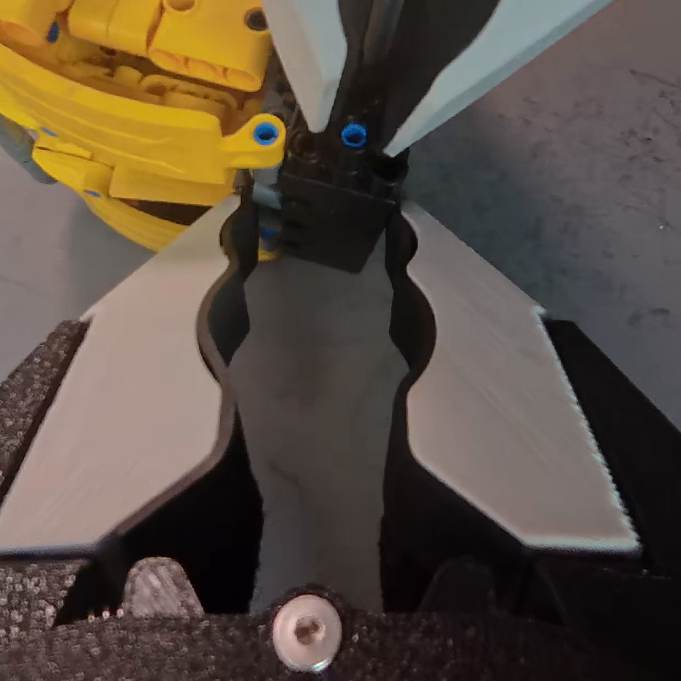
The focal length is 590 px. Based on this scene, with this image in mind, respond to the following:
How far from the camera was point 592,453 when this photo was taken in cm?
7.7

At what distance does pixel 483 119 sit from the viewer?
0.634 ft

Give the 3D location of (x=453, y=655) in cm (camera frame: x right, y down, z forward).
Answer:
(0.9, 2.6, 5.6)

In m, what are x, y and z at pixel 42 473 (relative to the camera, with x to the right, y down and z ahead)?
(-0.036, 0.015, 0.072)

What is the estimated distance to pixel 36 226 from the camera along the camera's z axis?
186mm

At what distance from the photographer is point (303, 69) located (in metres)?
0.09

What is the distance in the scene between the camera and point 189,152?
4.20 inches

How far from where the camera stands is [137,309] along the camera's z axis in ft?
0.31

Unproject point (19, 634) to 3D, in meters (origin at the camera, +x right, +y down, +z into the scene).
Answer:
(-0.030, 0.027, 0.059)

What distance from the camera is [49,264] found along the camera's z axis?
183 millimetres

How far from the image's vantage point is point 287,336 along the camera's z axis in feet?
0.58

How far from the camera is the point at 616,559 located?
67 millimetres
